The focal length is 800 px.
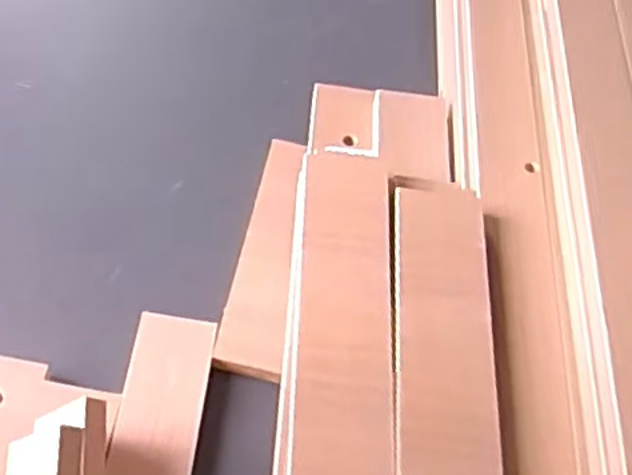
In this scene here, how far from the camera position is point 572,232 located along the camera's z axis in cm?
60.1

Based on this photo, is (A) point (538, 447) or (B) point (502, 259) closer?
(A) point (538, 447)

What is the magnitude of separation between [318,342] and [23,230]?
0.34m

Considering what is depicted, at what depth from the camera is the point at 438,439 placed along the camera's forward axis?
0.47 meters

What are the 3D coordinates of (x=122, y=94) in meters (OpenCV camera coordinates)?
(-0.189, -0.140, 0.765)

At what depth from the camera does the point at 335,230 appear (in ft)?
1.77

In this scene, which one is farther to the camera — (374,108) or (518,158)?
(374,108)

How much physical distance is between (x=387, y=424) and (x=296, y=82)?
1.412ft

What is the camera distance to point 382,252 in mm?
529

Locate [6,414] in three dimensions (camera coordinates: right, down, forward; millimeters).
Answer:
(-224, 128, 567)

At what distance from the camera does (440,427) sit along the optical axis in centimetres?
47.1

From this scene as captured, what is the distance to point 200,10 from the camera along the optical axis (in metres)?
0.80

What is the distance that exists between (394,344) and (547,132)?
9.37 inches

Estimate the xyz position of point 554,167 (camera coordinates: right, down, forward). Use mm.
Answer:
(178, -53, 617)

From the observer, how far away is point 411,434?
0.47 metres

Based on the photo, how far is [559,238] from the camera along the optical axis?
59.5 centimetres

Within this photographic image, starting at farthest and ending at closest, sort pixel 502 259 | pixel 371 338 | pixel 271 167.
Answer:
pixel 271 167, pixel 502 259, pixel 371 338

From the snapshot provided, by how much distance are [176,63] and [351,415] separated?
44.7 cm

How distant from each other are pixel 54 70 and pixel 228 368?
368 millimetres

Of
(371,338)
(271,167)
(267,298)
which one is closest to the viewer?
(371,338)

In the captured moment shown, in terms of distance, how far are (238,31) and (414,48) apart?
18.3 cm

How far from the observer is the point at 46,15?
81.3 centimetres

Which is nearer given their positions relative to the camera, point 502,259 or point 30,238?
point 502,259
